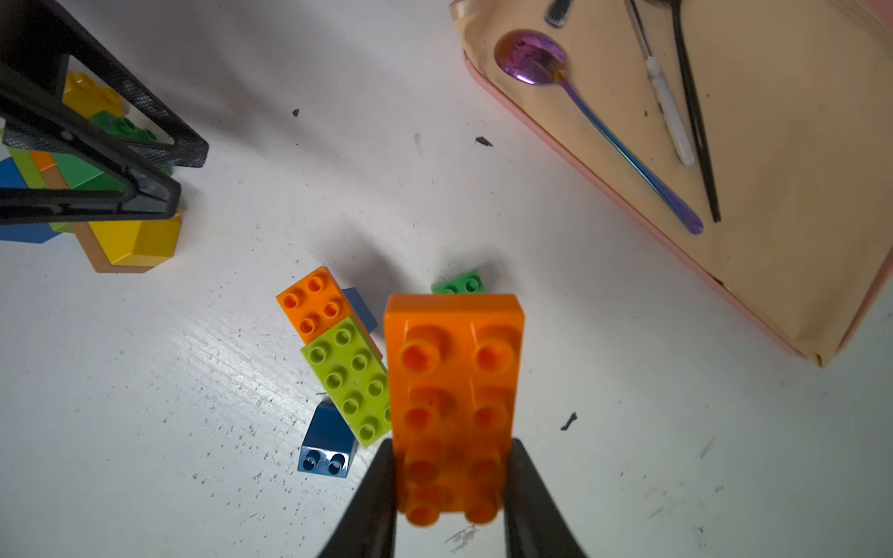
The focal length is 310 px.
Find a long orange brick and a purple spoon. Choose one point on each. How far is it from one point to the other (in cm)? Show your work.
Long orange brick: pixel (455, 386), depth ≈ 7.7 cm
Purple spoon: pixel (532, 57), depth ≈ 23.0 cm
Difference in the image plane ≈ 18.5 cm
Depth difference = 23.0 − 7.7 = 15.3 cm
Distance = √(difference in the image plane² + depth difference²) = √(18.5² + 15.3²) = 24.0 cm
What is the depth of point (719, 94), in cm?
24.5
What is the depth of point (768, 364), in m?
0.260
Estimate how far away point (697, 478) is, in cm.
25.5
